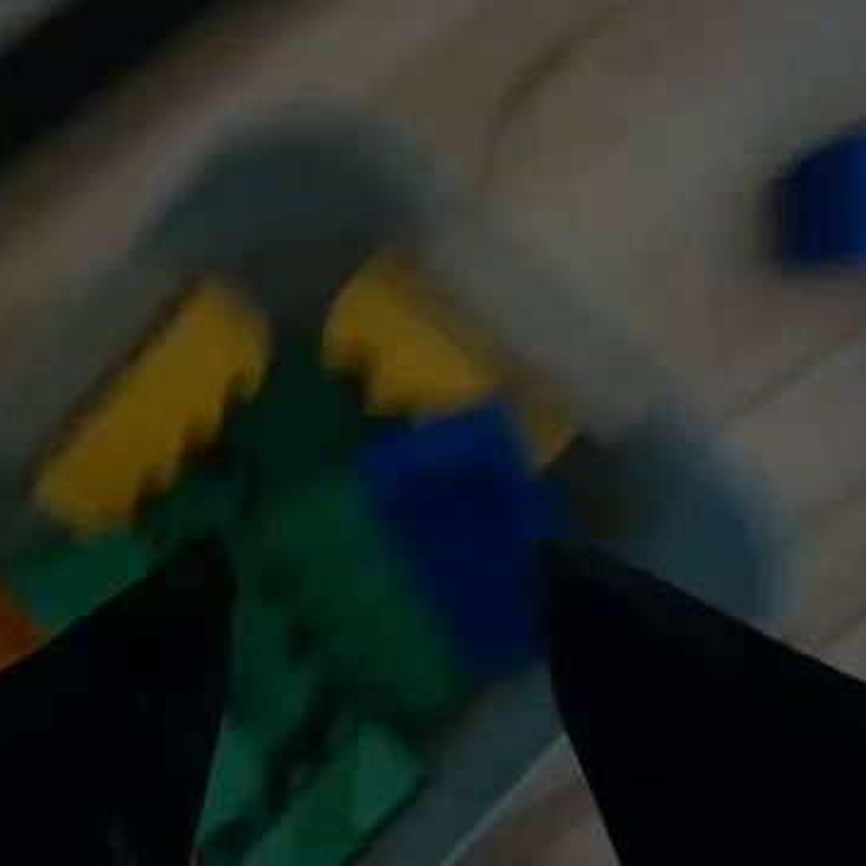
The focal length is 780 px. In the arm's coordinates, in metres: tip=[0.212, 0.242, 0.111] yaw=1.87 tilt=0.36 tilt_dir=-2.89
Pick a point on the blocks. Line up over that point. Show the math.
Blocks: pixel (345, 482)
Spot straight below the gripper: (365, 525)
Gap right in the picture: about -0.005 m
Gap up in the picture: about 0.010 m
Picture right, in the arm's axes = (cos(yaw), sin(yaw)) = (cos(1.87), sin(1.87)) = (-0.295, 0.956)
Picture up, in the arm's axes = (-sin(yaw), cos(yaw)) = (-0.956, -0.295)
Move = gap right * picture right + gap up * picture up = -0.005 * (-0.295, 0.956) + 0.010 * (-0.956, -0.295) = (-0.008, -0.008) m
Target = tip + move = (0.212, 0.242) + (-0.008, -0.008) = (0.204, 0.234) m
Distance to move = sqrt((-0.008)^2 + (-0.008)^2) = 0.011 m
Lined up before the move (within 0.02 m)? 0.011 < 0.02, so yes
